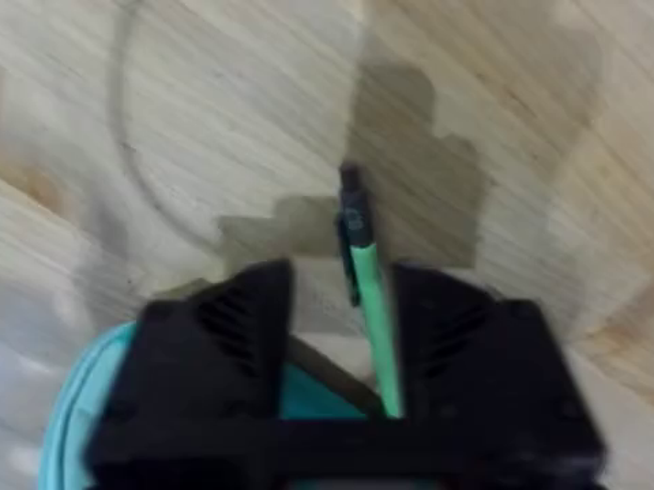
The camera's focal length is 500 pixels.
| estimated depth of the pen seen at (367, 294) | 21.0 cm |
| farther from camera (the surface at (33, 290) vs the surface at (311, 112)) | the surface at (33, 290) |
| the surface at (130, 61) distance from lens | 17.6 cm |
| greater camera distance (the surface at (206, 27), the surface at (433, 237)) | the surface at (433, 237) |
| deeper of the surface at (472, 161) and the surface at (3, 249) | the surface at (3, 249) |
